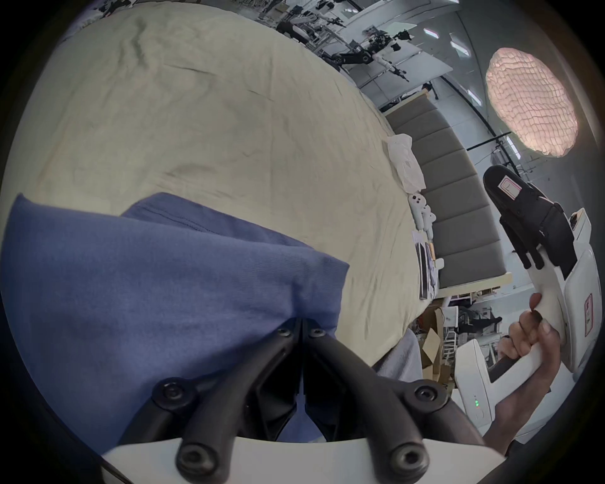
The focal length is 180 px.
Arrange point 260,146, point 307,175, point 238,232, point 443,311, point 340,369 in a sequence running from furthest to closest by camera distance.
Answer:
point 443,311 → point 307,175 → point 260,146 → point 238,232 → point 340,369

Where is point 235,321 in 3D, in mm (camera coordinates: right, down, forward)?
(-39, 46, 93)

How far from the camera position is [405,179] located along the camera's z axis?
51.3 centimetres

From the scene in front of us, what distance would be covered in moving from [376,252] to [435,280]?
51.9 cm

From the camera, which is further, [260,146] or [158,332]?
[260,146]

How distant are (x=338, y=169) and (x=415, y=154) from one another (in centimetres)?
87.0

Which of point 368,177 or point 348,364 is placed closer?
point 348,364

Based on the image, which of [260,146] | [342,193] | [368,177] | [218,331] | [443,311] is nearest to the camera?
[218,331]

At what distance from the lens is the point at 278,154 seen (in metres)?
0.18

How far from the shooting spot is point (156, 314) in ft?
0.21

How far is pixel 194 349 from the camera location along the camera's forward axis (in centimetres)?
7.4

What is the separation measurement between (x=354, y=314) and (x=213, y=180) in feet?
0.65

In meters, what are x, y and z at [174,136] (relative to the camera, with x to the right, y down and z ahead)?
(-0.105, -0.086, 0.104)

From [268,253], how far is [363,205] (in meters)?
0.22

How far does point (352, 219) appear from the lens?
241mm

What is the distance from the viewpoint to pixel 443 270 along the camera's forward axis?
662 millimetres

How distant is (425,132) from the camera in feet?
2.39

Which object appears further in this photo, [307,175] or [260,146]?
[307,175]

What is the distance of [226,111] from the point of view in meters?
0.14

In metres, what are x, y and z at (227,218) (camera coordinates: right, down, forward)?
(-0.054, -0.017, 0.120)

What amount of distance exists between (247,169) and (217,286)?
10.6 centimetres

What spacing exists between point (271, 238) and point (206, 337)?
0.285 feet

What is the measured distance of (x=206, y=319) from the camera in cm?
8.3
